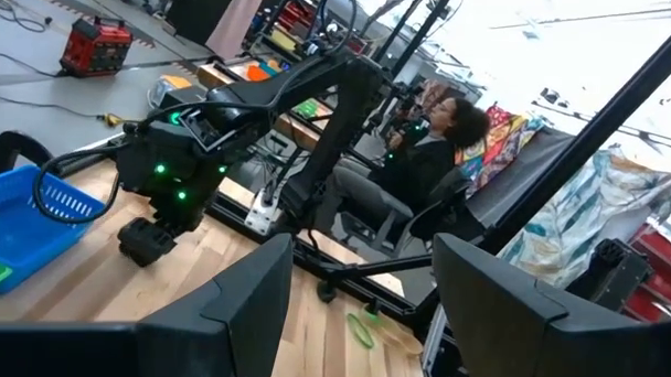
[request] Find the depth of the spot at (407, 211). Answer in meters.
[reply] around 2.079 meters
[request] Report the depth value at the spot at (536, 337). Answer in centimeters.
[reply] around 6.1 centimeters
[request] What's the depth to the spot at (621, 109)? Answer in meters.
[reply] around 0.609 meters
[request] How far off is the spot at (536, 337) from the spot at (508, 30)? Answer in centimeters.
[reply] around 514.2 centimeters
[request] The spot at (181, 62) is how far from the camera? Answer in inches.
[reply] around 170.2 inches
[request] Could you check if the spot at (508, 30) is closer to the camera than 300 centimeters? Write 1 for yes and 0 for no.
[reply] 0
